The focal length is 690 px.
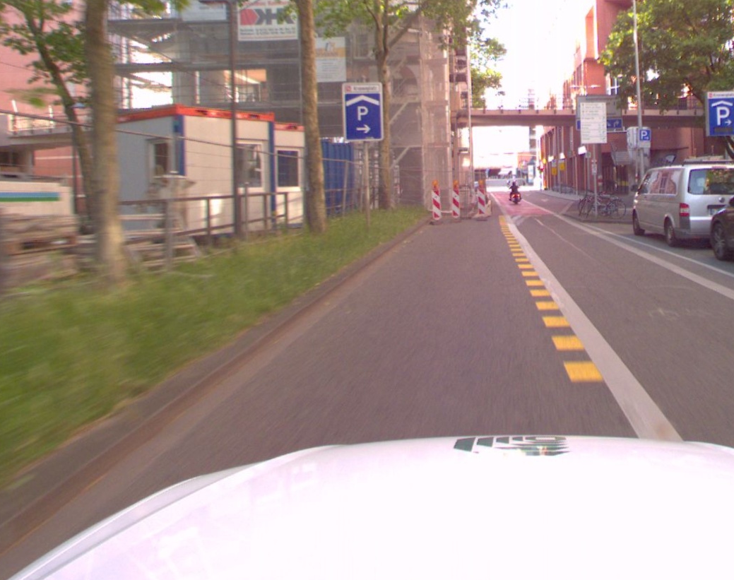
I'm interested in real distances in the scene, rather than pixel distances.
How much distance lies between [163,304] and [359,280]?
4386 mm

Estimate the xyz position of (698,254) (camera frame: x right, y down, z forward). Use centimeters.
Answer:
(670, -62, 1296)

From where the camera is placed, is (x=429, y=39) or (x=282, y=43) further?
(x=282, y=43)

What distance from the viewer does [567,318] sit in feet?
24.2

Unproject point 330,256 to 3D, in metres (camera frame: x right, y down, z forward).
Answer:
(-0.50, -0.55, 11.27)

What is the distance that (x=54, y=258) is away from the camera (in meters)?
8.05

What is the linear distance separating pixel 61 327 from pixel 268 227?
8.22m

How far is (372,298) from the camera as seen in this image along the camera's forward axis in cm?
933

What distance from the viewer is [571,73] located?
5934cm

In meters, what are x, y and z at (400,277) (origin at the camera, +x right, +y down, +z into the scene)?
(0.60, -0.21, 11.24)

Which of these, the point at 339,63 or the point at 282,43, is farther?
the point at 282,43

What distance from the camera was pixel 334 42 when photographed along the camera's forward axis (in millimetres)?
31031

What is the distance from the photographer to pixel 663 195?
1513cm

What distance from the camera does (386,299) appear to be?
370 inches

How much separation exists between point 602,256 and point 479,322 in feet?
22.0

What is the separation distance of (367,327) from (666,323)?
3.16 metres

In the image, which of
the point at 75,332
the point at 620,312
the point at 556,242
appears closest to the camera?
the point at 75,332

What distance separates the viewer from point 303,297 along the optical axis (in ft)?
28.9

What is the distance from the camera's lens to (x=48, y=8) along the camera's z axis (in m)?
7.31

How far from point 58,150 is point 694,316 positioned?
170ft

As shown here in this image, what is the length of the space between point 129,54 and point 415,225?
58.4ft

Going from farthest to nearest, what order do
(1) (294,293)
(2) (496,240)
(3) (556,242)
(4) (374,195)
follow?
1. (4) (374,195)
2. (2) (496,240)
3. (3) (556,242)
4. (1) (294,293)

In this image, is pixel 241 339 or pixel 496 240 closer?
pixel 241 339
